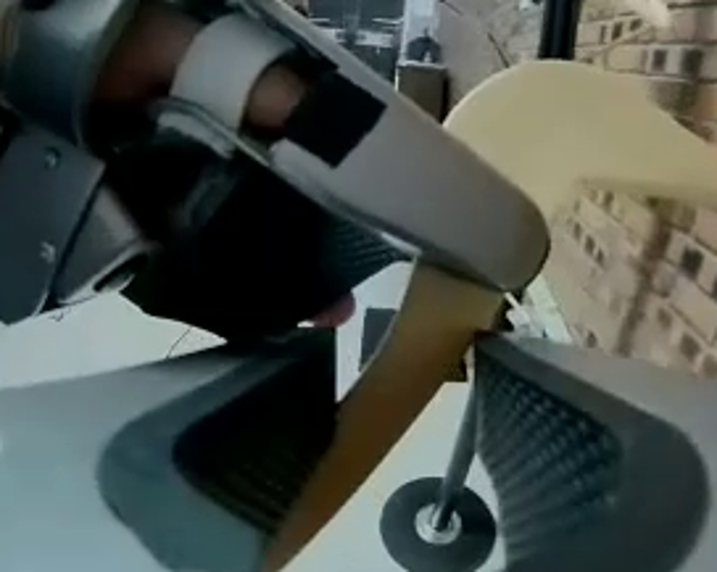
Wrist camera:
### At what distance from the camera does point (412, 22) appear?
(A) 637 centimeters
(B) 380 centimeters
(B) 380 centimeters

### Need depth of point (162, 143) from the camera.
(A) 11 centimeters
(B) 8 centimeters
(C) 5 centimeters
(A) 11 centimeters

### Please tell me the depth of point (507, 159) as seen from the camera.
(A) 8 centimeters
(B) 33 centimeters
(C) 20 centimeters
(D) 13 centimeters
(D) 13 centimeters

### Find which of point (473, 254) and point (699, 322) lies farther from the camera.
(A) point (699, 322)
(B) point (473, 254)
(A) point (699, 322)

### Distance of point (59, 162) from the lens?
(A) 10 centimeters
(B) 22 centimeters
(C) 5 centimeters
(A) 10 centimeters

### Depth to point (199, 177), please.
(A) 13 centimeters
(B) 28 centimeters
(A) 13 centimeters

